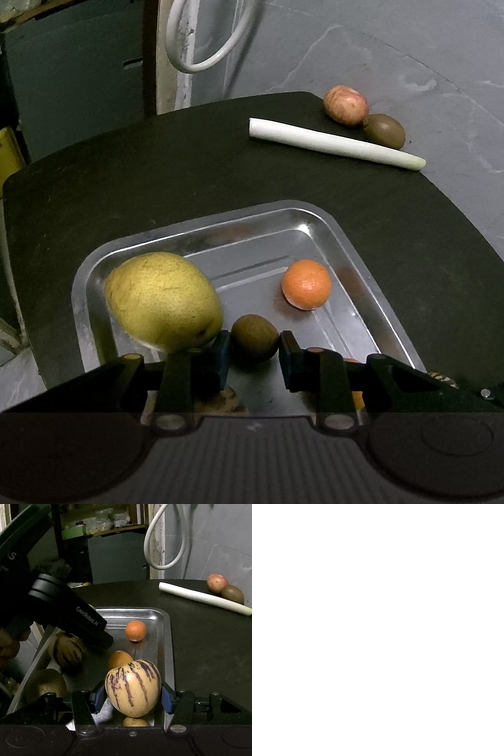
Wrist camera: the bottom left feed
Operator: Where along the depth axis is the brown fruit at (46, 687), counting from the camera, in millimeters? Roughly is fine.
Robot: 145 millimetres
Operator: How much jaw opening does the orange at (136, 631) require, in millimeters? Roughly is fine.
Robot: 35 millimetres
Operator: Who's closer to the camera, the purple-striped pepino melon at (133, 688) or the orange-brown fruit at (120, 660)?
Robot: The purple-striped pepino melon
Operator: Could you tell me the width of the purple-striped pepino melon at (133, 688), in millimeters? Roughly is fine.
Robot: 47 millimetres
